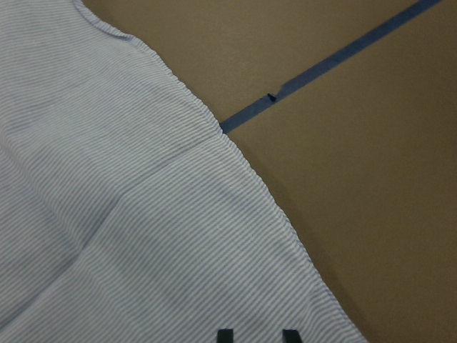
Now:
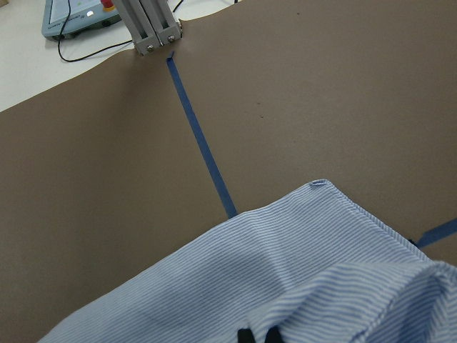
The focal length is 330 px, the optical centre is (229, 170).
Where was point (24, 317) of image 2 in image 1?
out of view
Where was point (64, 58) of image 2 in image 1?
out of view
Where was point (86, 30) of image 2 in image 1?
out of view
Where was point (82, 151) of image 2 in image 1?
out of view
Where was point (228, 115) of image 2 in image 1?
out of view
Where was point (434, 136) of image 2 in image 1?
out of view
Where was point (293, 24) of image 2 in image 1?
out of view
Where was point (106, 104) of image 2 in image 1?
out of view
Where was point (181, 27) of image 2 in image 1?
out of view
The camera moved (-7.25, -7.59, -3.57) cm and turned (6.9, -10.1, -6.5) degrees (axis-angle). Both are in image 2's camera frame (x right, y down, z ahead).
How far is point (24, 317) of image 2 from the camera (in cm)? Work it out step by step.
Match in image 1: out of view, so can't triangulate
Estimated depth ~ 31.7 cm
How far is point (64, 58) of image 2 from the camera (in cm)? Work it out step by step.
Match in image 1: out of view, so can't triangulate
Estimated depth ~ 70.9 cm
